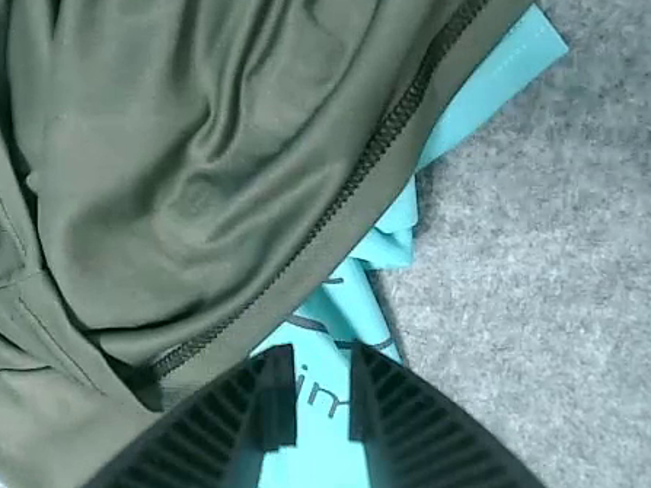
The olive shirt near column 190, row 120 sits 19.0 cm from the camera.
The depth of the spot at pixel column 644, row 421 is 23.8 cm.
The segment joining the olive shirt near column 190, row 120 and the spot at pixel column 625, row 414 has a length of 18.4 cm.
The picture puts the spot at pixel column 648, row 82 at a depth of 21.6 cm.
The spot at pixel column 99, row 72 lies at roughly 18.0 cm from the camera.
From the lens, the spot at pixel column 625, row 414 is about 23.8 cm away.
